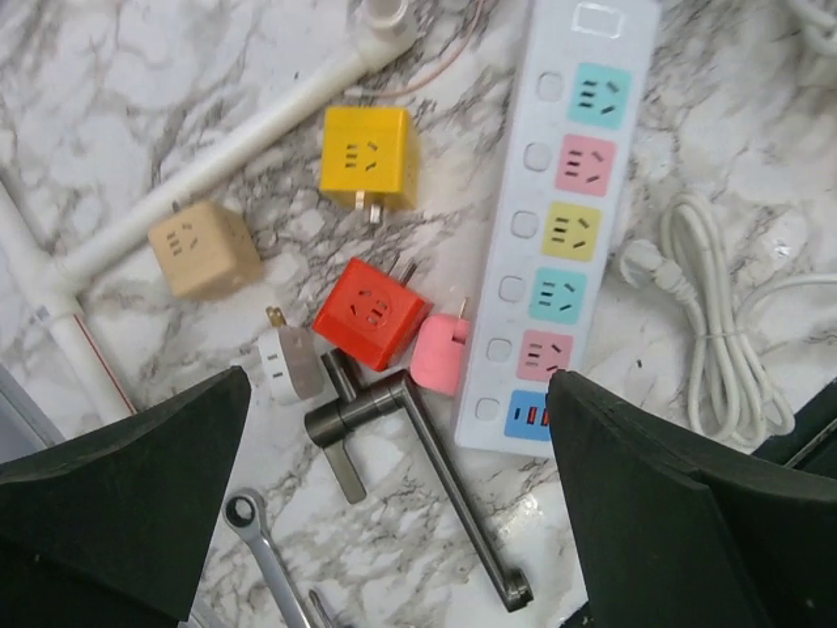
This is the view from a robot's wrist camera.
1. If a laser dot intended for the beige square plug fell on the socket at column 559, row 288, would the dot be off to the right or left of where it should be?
right
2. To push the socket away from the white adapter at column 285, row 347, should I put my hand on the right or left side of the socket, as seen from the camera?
left
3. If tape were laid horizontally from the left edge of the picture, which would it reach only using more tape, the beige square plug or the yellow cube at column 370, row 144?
the yellow cube
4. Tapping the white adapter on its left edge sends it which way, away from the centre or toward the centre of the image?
toward the centre
